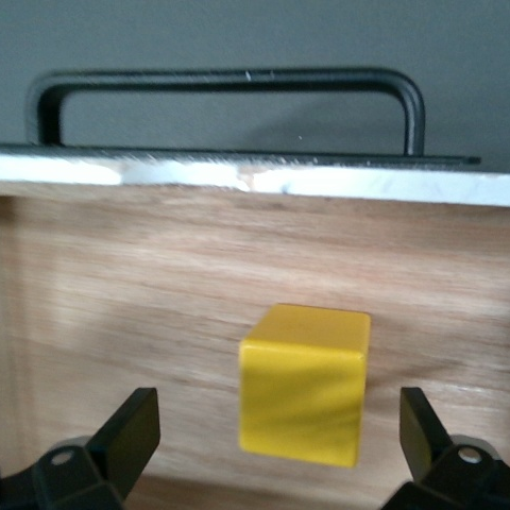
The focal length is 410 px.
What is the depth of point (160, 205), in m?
0.199
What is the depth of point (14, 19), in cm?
30.5
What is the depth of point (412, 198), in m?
0.116
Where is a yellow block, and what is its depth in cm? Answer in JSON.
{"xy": [304, 384], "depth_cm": 15.0}
